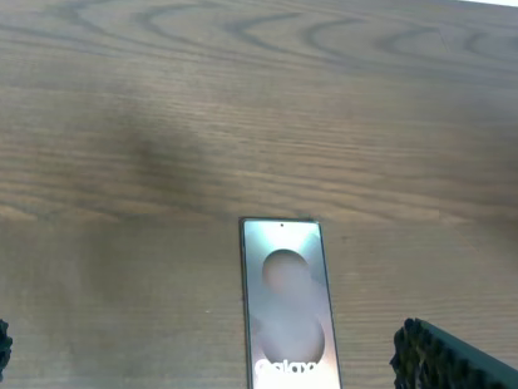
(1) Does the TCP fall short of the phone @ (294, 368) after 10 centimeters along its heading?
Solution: Yes
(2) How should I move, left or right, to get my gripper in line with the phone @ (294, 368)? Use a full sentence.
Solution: With the gripper as reference, the phone @ (294, 368) sits to the right.
